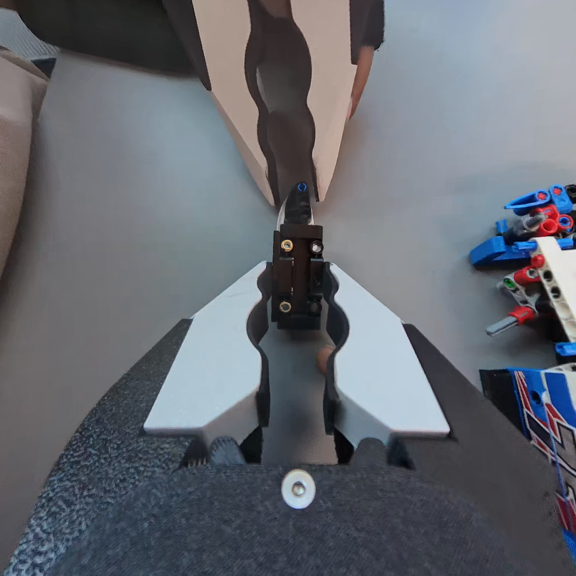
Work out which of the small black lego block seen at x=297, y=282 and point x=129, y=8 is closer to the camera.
I'd say the small black lego block seen at x=297, y=282.

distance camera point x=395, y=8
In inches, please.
Point x=395, y=8 sits about 8.0 inches away.

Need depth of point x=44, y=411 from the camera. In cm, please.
16.5 centimeters or so.

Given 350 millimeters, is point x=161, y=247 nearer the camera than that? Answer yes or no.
yes

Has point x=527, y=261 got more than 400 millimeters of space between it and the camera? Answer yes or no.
no

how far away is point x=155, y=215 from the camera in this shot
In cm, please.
Its depth is about 18.6 centimeters.

